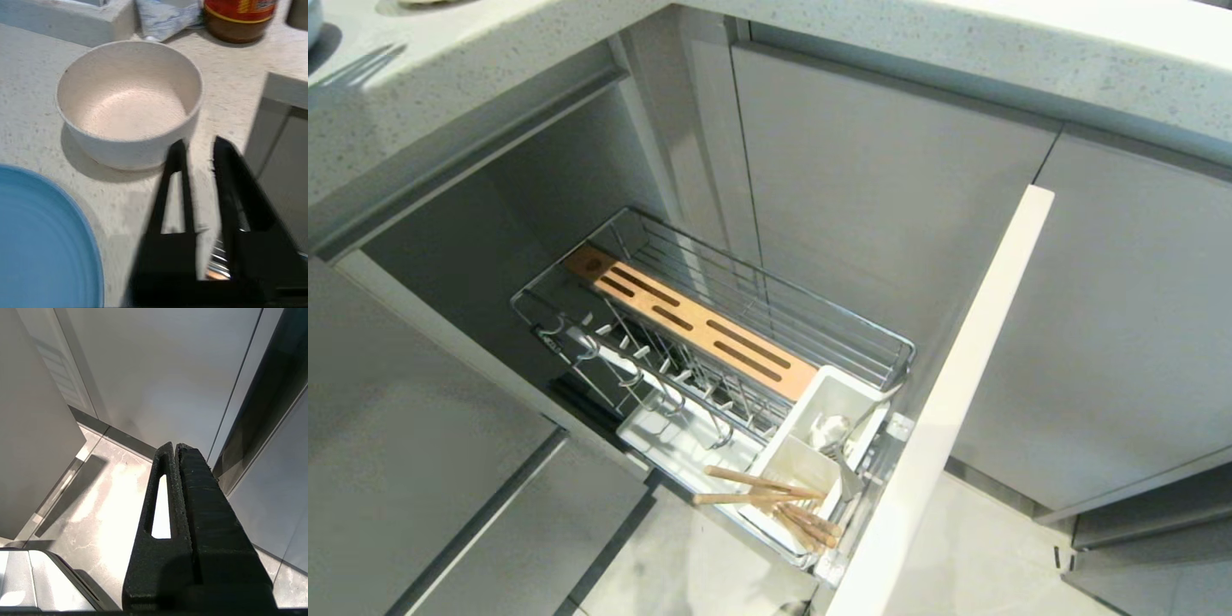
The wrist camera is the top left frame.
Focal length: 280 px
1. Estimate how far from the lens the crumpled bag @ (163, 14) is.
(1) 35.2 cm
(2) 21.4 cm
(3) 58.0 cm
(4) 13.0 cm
1
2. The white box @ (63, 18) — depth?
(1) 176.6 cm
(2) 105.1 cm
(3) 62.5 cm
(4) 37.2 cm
4
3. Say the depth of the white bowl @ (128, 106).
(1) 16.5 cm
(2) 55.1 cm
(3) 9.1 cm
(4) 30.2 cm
4
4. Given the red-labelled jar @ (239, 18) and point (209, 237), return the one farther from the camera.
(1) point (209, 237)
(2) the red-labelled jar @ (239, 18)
2
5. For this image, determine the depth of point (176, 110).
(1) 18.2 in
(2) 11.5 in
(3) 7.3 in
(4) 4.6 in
2
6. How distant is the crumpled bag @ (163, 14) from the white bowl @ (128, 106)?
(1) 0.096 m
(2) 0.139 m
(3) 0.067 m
2
